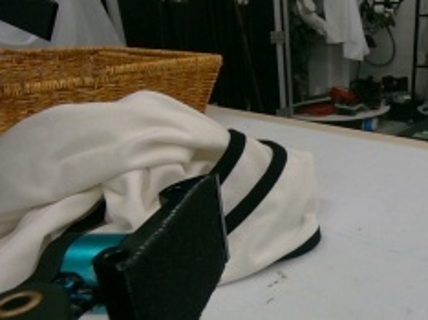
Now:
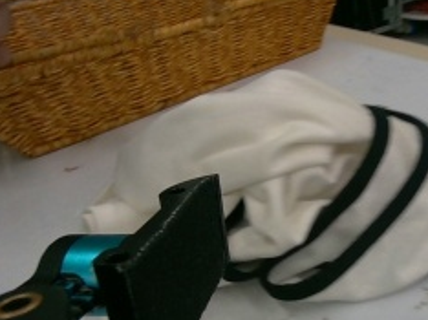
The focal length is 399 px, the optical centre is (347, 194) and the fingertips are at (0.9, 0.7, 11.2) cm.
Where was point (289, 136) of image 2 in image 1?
[149, 135]
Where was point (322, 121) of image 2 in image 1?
[181, 128]
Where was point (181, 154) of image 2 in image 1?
[41, 155]
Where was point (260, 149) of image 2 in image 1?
[121, 145]
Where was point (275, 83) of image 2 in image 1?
[139, 100]
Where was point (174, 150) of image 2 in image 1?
[33, 152]
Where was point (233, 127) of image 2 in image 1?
[95, 128]
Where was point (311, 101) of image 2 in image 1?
[172, 113]
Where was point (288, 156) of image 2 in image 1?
[147, 153]
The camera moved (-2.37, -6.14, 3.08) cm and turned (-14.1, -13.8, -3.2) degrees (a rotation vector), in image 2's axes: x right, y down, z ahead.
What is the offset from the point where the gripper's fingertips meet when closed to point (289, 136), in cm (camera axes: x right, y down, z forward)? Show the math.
Match in image 1: (149, 135)
Lens distortion: small
With the camera's turn undone = (149, 135) rotated by (14.1, 13.8, 3.2) degrees = (255, 30)
Parallax in y = 30 - 136 = -106 px
Pixels from centre = 30 - 194 = -164 px
Depth = (focal length × move down - pixels from centre × move ahead) / parallax = (399 × (-6.14) - (-164) × 3.08) / (-106) = (-2449.86 - (-505.12)) / (-106) = -1944.74 / (-106) = 18.3 cm
Right of the camera = (x - centre x) × depth / focal length = (289 - 347) × 18.3 / 399 = -2.7 cm
Down from the camera = (y - centre y) × depth / focal length = (136 - 194) × 18.3 / 399 = -2.7 cm
From the fingertips = (right, down, depth) - fingertips = (-2.7, -2.7, 18.3) - (0.9, 0.7, 11.2) = (-3.6, -3.4, 7.1) cm
Would closing now pinch that exact spot? no
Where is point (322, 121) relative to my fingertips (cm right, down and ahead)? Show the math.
Match in image 1: (181, 128)
Lens distortion: small
With the camera's turn undone = (181, 128) rotated by (14.1, 13.8, 3.2) degrees = (284, 22)
Parallax in y = 22 - 121 = -99 px
Pixels from centre = 22 - 194 = -172 px
Depth = (focal length × move down - pixels from centre × move ahead) / parallax = (399 × (-6.14) - (-172) × 3.08) / (-99) = (-2449.86 - (-529.76)) / (-99) = -1920.1 / (-99) = 19.4 cm
Right of the camera = (x - centre x) × depth / focal length = (322 - 347) × 19.4 / 399 = -1.2 cm
Down from the camera = (y - centre y) × depth / focal length = (121 - 194) × 19.4 / 399 = -3.5 cm
From the fingertips = (right, down, depth) - fingertips = (-1.2, -3.5, 19.4) - (0.9, 0.7, 11.2) = (-2.1, -4.2, 8.2) cm
Would closing now pinch that exact spot? no
